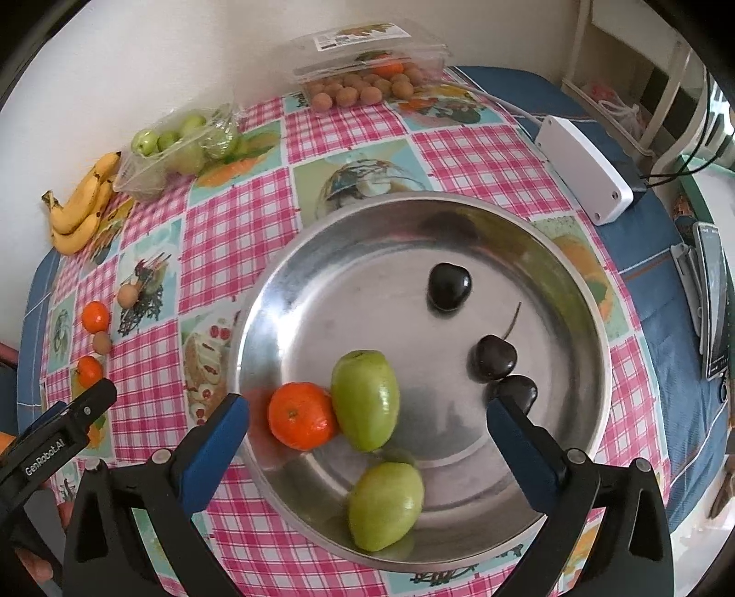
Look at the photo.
* **the green fruit at (x=365, y=398) ↔ the metal bowl at (x=574, y=285) distance (cm):** 14.8
* **camera-to-green fruit at (x=365, y=398) distance (cm):** 13.9
* **closer to viewer the spot at pixel (x=397, y=442) vs the spot at pixel (x=223, y=112):** spot at pixel (x=397, y=442)
* **camera range to the metal bowl at (x=574, y=285) (cm):** 14.4
* **estimated depth of the spot at pixel (x=450, y=374) (cm):** 17.0
* **dist the spot at pixel (x=259, y=502) to the spot at pixel (x=169, y=246) (cm):** 25.4
